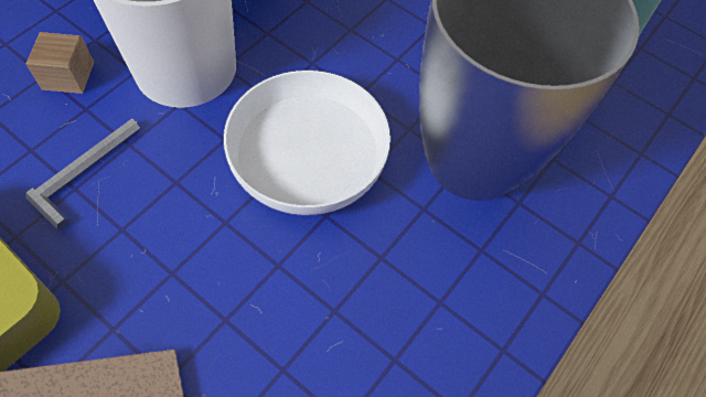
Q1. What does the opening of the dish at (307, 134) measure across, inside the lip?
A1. About 0.090 metres

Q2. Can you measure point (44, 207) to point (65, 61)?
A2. About 0.089 metres

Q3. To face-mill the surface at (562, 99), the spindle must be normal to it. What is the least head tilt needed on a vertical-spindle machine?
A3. About 89 degrees

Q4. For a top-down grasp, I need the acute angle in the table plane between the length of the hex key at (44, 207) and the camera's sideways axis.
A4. About 49 degrees

